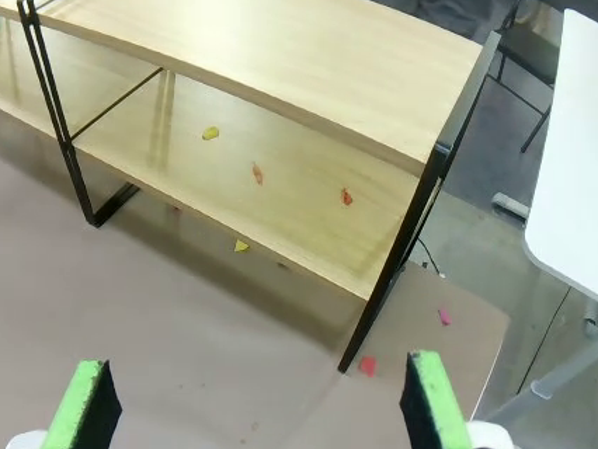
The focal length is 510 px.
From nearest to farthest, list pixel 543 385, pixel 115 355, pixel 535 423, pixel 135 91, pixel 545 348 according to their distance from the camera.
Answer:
pixel 115 355 → pixel 135 91 → pixel 543 385 → pixel 535 423 → pixel 545 348

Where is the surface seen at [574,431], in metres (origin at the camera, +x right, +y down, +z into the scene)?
(0.835, 0.595, 1.263)

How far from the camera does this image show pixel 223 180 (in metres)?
0.548

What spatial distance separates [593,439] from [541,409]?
212 millimetres

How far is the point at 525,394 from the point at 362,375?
694mm

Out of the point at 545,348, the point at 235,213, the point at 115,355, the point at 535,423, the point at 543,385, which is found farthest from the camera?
the point at 545,348

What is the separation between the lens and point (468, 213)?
176.2 centimetres

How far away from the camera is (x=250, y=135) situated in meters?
0.598

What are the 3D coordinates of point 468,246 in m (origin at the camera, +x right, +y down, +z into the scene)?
(0.579, 0.071, 1.669)

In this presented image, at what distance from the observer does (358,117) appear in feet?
1.171

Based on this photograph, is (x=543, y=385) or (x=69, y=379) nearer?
(x=69, y=379)

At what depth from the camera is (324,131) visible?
36.1 cm

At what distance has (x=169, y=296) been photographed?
63.3 cm

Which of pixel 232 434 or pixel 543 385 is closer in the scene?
pixel 232 434

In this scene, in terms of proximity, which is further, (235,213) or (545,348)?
(545,348)

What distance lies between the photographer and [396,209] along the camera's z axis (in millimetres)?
545

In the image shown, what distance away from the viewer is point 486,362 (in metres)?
0.622

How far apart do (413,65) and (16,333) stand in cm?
55.7

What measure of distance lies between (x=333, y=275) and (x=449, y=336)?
251 mm

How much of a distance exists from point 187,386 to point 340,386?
0.595ft

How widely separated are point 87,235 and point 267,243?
1.046 ft

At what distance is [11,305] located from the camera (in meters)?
0.593

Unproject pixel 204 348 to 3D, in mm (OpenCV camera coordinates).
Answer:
(-113, 151, 594)
